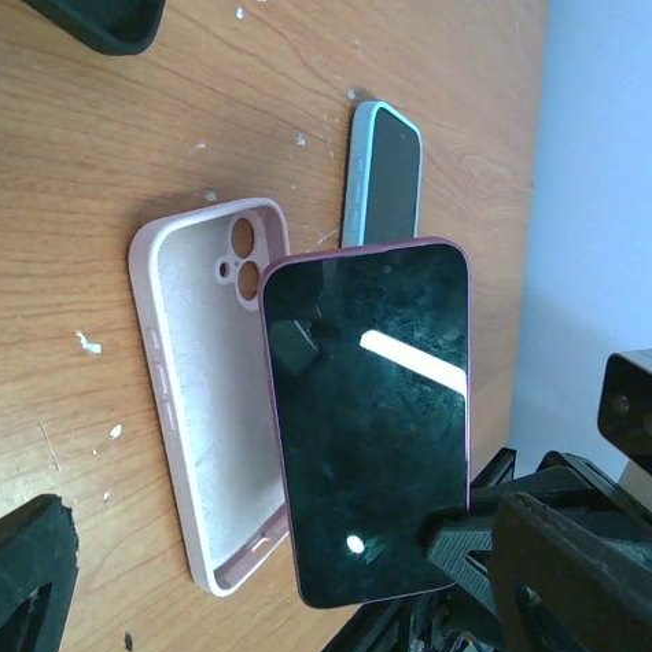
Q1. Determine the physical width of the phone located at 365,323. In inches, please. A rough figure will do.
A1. That'd be about 3 inches.

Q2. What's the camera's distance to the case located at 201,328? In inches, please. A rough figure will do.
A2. I'd estimate 8 inches.

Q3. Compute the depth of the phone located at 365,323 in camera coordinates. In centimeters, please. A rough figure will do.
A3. It's roughly 18 centimeters from the lens.

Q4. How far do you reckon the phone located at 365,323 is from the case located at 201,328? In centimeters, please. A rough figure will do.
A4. Somewhere around 6 centimeters.

